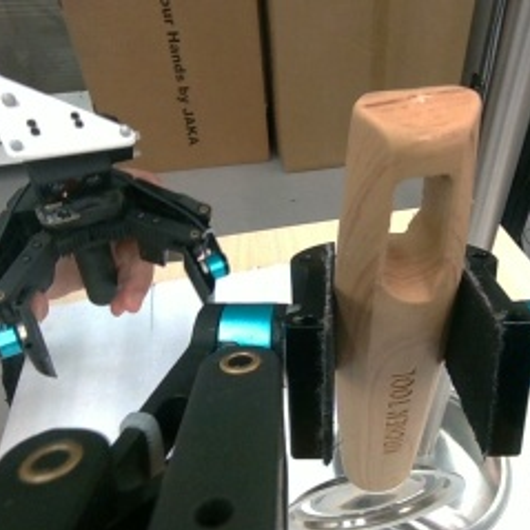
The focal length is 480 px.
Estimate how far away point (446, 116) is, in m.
0.073
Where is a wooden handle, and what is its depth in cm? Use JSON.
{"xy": [413, 127], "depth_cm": 7.1}
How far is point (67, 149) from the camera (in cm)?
27.0
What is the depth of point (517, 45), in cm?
18.0
